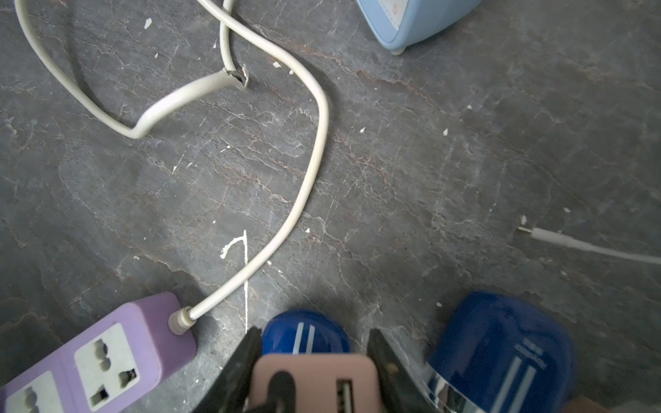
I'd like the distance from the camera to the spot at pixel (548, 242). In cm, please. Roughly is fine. around 15 cm
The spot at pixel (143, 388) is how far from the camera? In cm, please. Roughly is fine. around 13 cm
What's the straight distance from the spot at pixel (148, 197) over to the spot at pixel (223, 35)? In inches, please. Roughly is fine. around 5 in
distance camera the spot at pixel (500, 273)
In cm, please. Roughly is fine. around 15 cm
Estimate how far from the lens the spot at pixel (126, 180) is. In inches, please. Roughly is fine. around 7 in
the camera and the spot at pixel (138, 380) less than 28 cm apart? yes
